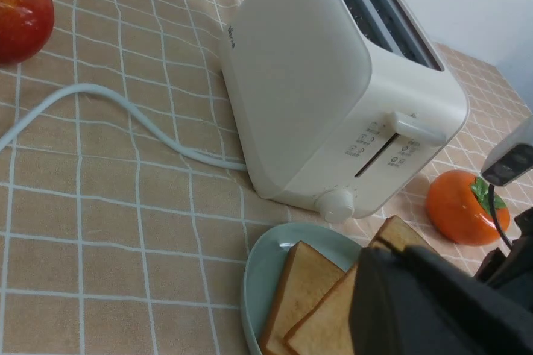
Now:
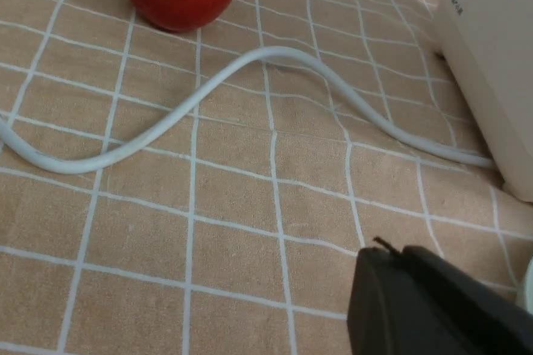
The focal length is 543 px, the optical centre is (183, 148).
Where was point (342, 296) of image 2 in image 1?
[122, 282]
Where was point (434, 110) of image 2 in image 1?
[211, 124]
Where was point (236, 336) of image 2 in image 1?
[39, 322]
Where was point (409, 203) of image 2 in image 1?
[181, 205]
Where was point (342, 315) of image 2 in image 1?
[120, 296]
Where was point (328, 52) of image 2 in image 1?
[132, 77]
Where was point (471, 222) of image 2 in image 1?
[224, 215]
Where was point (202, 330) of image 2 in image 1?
[14, 321]
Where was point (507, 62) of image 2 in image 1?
[259, 93]
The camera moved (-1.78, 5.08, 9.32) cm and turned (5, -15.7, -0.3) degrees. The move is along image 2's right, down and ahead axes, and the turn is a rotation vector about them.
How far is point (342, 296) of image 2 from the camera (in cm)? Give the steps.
Match in image 1: (122, 282)
Lens distortion: small
Without the rotation = (122, 282) rotated by (-5, 15.7, 0.3) degrees = (271, 335)
Parallax in x = 271 - 342 = -71 px
Pixels from centre = 271 - 183 = 88 px
Depth = (focal length × move right - pixels from centre × move ahead) / parallax = (543 × (-1.78) - 88 × 9.32) / (-71) = (-966.54 - 820.16) / (-71) = -1786.7 / (-71) = 25.2 cm
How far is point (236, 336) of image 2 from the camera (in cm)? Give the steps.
Match in image 1: (39, 322)
Lens distortion: small
Without the rotation = (39, 322) rotated by (-5, 15.7, 0.3) degrees = (188, 369)
Parallax in x = 188 - 236 = -48 px
Pixels from centre = 188 - 183 = 5 px
Depth = (focal length × move right - pixels from centre × move ahead) / parallax = (543 × (-1.78) - 5 × 9.32) / (-48) = (-966.54 - 46.6) / (-48) = -1013.14 / (-48) = 21.1 cm
